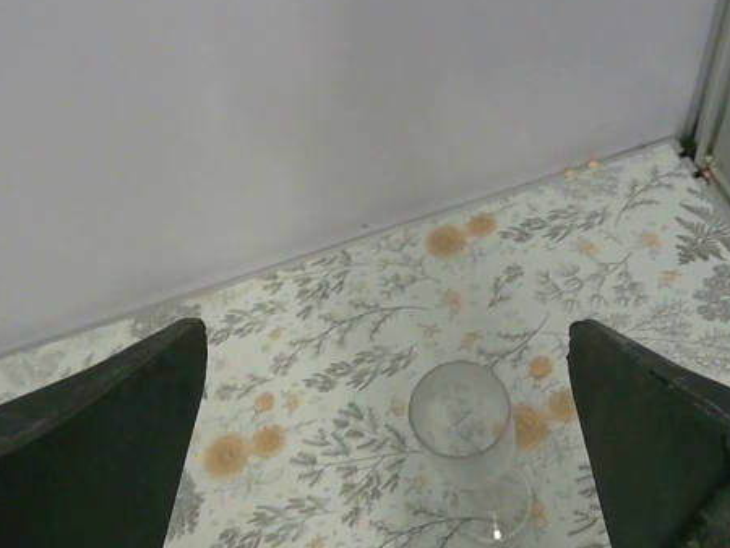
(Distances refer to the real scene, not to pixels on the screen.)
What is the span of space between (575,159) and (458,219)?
13.8cm

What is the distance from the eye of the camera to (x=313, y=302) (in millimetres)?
643

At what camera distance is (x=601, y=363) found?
126 mm

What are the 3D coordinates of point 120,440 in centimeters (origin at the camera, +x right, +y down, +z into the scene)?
(-4.0, 2.7, 10.6)

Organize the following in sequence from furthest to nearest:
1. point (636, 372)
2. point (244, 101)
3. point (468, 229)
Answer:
point (468, 229) > point (244, 101) > point (636, 372)

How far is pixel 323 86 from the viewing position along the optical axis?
0.51 metres

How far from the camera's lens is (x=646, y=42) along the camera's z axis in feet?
1.79

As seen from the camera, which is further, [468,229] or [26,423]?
[468,229]

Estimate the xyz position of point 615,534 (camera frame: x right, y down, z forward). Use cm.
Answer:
(4.8, 4.9, 11.9)

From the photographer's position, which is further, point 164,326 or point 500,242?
point 164,326

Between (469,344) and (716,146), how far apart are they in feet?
1.10

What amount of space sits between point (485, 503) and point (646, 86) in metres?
0.41

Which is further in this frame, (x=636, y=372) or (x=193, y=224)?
(x=193, y=224)

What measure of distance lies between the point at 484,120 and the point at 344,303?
0.22 m

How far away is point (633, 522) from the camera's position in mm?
110

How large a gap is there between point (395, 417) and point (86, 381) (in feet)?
1.55

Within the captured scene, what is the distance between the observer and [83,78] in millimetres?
462

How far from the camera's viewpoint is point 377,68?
0.51 meters

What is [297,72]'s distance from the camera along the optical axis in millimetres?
497

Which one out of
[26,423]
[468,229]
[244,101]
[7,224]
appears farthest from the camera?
[468,229]

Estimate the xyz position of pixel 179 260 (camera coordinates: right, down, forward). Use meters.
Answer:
(-0.188, -0.014, 0.652)

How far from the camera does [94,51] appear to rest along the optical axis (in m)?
0.45

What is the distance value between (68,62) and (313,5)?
0.18 m
